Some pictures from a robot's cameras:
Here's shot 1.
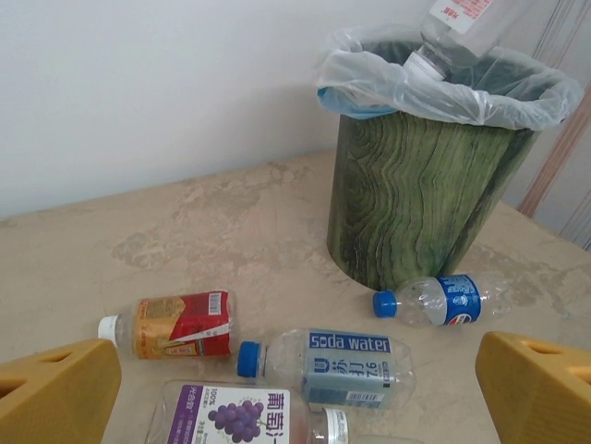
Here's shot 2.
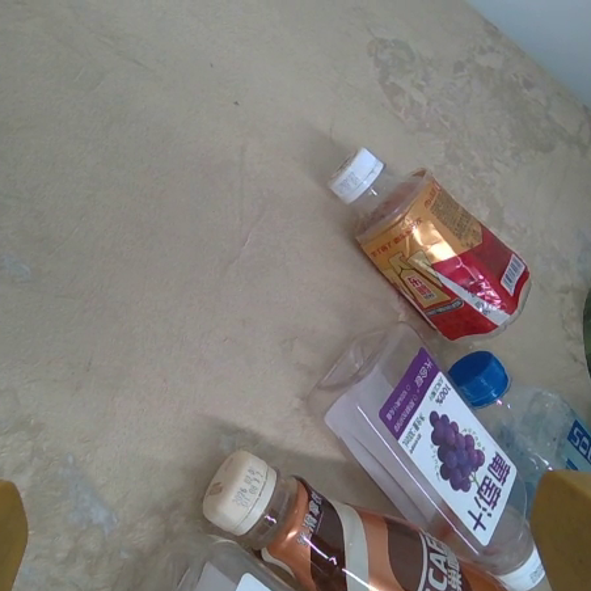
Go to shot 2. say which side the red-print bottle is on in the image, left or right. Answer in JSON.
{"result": "right"}

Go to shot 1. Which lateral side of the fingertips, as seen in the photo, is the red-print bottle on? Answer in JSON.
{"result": "left"}

